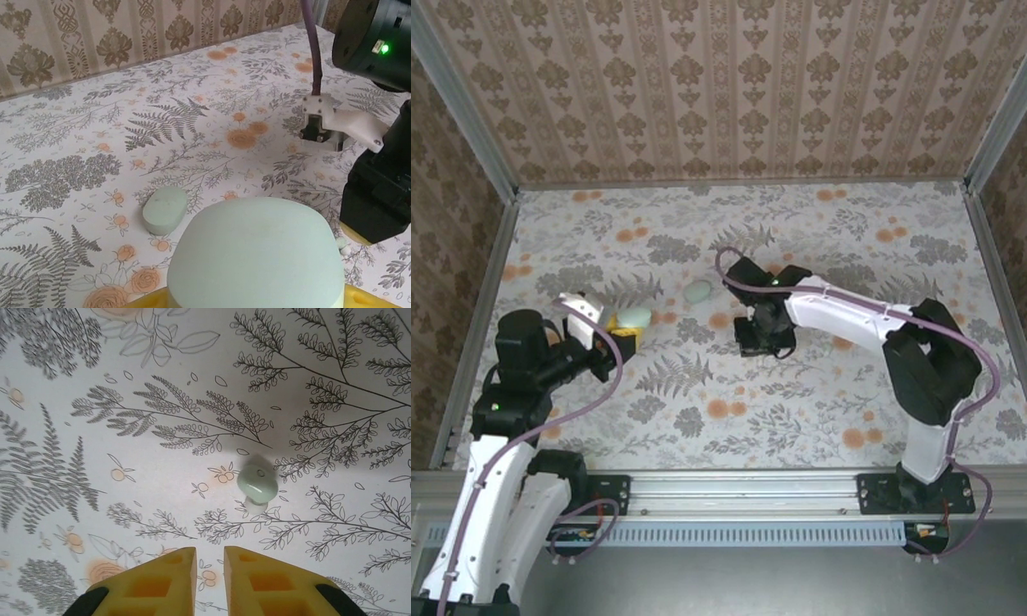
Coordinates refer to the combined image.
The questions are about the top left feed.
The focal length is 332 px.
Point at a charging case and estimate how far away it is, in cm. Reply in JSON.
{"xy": [256, 277], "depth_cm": 6.5}
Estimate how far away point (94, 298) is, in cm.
31.1
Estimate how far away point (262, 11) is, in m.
0.80
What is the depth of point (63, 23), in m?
0.52
